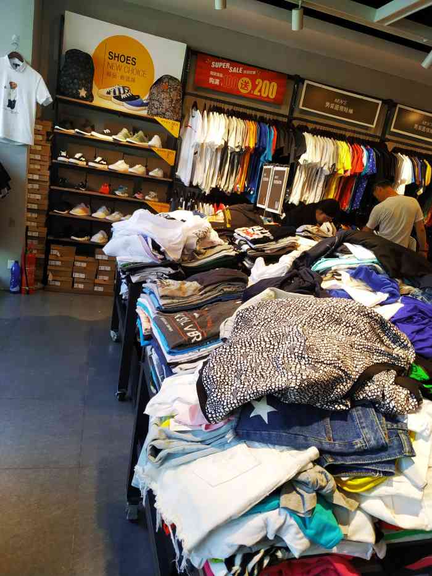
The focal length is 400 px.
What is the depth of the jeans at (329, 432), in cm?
96.9
